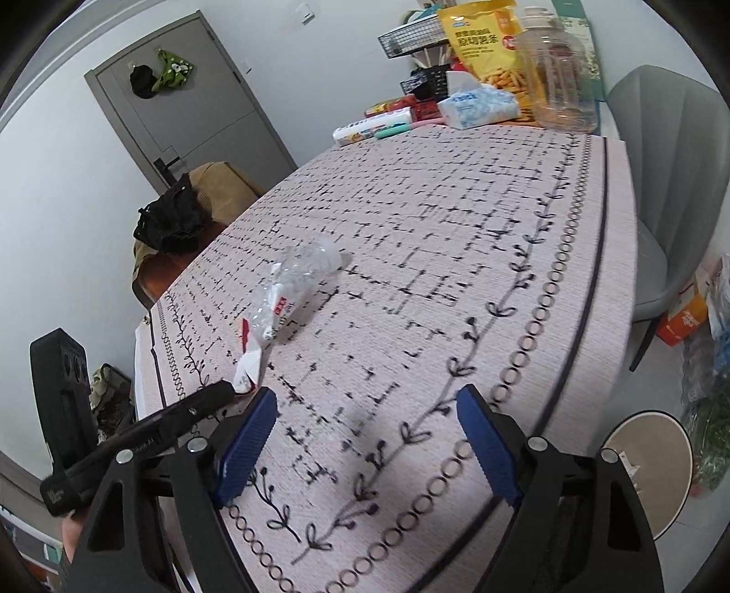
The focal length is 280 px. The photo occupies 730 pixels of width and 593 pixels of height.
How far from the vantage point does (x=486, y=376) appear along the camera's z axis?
0.144m

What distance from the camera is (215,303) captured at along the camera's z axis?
1.109 ft

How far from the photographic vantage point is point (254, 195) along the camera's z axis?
0.747 meters

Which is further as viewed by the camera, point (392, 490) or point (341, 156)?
point (341, 156)

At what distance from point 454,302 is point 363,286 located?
8.0 centimetres

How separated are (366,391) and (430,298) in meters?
0.079

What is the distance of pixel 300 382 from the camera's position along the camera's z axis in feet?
0.638

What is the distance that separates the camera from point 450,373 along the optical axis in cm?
15.5

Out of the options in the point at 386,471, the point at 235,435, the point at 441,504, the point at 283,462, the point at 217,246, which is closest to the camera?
the point at 235,435

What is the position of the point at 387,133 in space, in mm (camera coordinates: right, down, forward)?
(48, -387, 516)

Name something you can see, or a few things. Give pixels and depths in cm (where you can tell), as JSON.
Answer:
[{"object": "grey chair", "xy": [671, 173]}, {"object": "round bin", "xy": [647, 461]}, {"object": "carton", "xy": [248, 360], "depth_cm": 22.0}]

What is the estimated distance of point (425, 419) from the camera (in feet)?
0.470

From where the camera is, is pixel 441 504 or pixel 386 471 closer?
pixel 441 504

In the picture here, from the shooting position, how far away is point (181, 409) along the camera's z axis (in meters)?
0.149

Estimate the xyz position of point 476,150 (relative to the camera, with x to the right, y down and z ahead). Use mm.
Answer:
(159, -233, 330)

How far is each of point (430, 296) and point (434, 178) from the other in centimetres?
19.5

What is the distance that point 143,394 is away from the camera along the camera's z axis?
11.12 inches

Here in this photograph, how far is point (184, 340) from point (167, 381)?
6.2 cm
